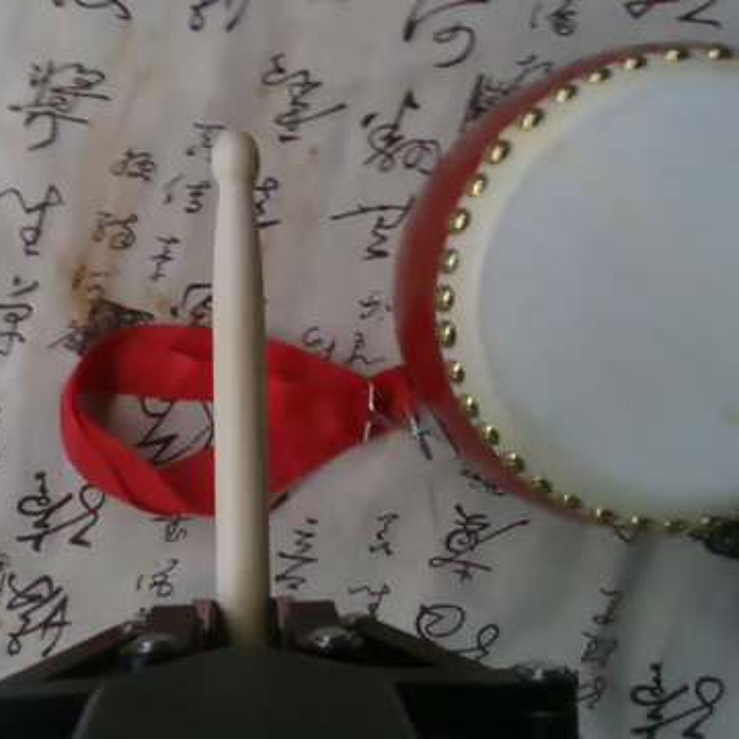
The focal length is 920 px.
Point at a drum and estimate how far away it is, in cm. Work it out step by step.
Position in the image: (651, 288)
Endpoints: (651, 48), (651, 526)
Span in pixels = 526 - 48 = 478 px
True span ≈ 16.3 cm
Distance from the camera = focal length × true span / span in pixels = 920 × 16.3 / 478 = 31.4 cm
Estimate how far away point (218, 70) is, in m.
0.423
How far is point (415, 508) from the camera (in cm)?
43.5
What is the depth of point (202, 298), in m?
0.433
